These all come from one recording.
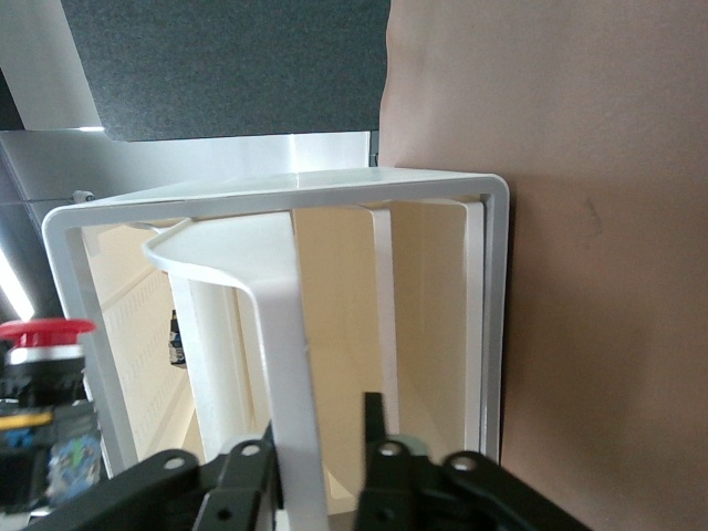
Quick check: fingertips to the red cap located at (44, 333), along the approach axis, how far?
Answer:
It's 0.089 m.
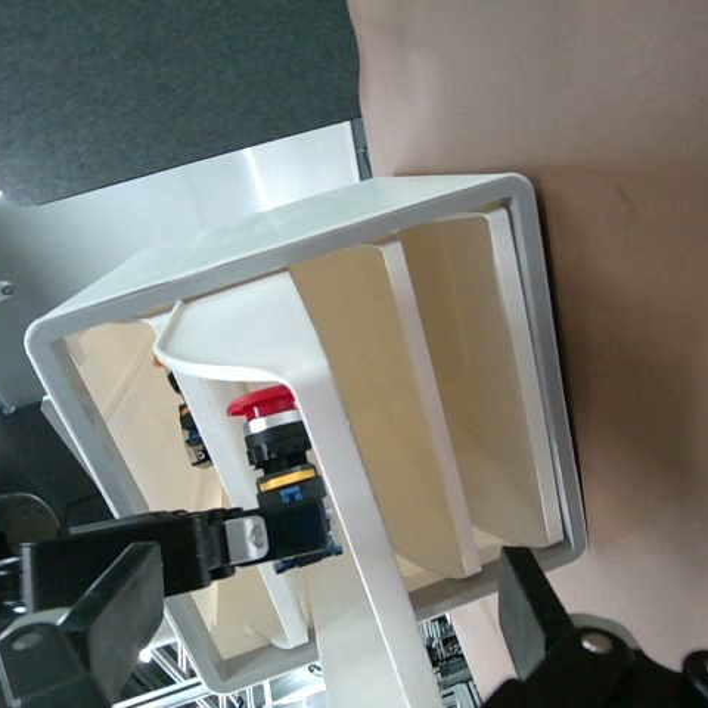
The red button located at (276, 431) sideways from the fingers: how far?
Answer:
Probably 0.037 m left.
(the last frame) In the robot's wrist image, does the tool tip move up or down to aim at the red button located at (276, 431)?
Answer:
Head up to aim at the red button located at (276, 431).
